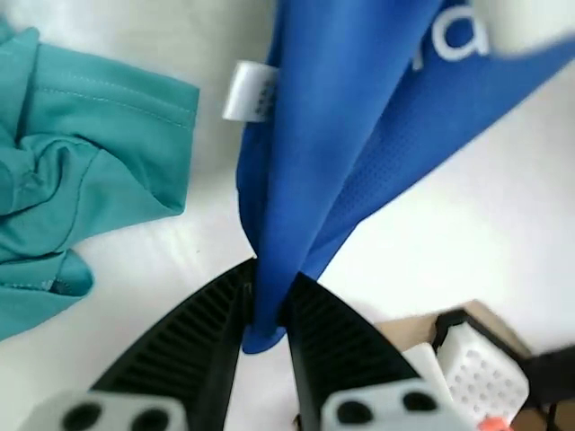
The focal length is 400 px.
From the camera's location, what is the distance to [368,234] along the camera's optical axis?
0.194 m

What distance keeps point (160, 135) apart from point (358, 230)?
9.8 cm

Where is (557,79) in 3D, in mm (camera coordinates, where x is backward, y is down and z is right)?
(-165, -55, 109)

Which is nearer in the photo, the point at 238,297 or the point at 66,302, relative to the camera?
the point at 238,297

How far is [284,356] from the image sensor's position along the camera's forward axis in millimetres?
226

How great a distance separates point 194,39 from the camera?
0.504 ft

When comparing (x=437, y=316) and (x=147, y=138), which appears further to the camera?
(x=437, y=316)

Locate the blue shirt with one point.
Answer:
(341,136)

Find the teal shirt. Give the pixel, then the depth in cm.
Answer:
[81, 161], 16.2 cm

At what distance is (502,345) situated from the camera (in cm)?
22.6

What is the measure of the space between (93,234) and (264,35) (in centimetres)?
11.0

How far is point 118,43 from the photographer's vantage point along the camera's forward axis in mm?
153

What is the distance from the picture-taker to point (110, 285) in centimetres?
20.2

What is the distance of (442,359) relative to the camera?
0.218 meters

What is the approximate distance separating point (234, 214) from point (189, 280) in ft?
0.144

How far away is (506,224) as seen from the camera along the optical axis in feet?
0.635

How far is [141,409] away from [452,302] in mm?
181

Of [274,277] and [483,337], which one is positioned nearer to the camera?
[274,277]

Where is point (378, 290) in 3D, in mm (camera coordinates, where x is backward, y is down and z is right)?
(-209, 39, 47)
